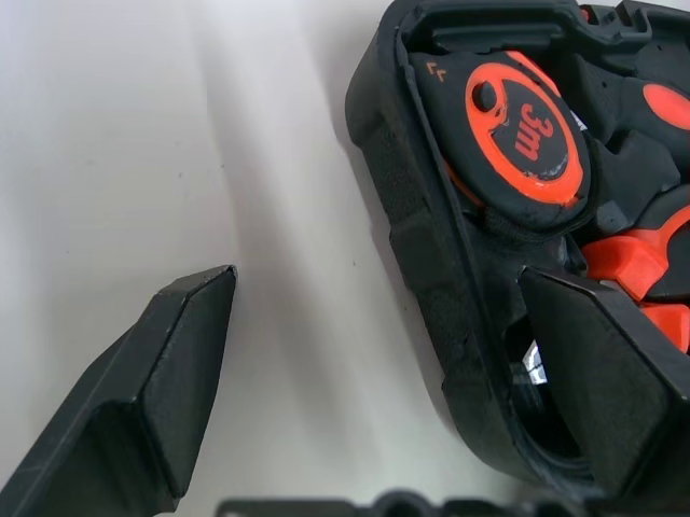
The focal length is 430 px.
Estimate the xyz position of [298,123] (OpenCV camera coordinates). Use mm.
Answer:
(-13, -39, 120)

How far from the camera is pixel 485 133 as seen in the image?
0.349 feet

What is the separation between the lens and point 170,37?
0.113 metres

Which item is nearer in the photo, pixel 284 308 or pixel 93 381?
pixel 93 381

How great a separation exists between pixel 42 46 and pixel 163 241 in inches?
2.15

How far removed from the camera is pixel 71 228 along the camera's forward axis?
3.68 inches

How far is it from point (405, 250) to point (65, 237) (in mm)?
79

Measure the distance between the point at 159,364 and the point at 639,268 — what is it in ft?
0.413

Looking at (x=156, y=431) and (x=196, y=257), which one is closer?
(x=156, y=431)

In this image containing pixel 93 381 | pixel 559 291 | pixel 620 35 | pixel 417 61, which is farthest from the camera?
pixel 620 35

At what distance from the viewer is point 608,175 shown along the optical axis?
0.126m

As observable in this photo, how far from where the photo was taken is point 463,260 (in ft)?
0.319

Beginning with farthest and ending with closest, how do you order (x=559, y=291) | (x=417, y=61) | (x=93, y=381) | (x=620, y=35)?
1. (x=620, y=35)
2. (x=417, y=61)
3. (x=559, y=291)
4. (x=93, y=381)

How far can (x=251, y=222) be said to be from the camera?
10.9 centimetres

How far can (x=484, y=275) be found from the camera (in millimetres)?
103

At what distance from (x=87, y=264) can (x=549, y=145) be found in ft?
0.390

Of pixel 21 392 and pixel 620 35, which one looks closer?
pixel 21 392

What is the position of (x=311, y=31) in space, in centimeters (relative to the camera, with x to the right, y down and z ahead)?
(-1.0, -7.0, 12.9)

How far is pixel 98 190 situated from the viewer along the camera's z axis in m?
0.098

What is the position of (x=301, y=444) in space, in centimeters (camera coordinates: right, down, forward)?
(-1.0, 4.3, 10.0)

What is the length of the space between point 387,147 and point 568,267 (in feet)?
0.204

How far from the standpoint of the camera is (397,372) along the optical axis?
0.373 feet

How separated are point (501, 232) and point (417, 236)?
2.1 cm
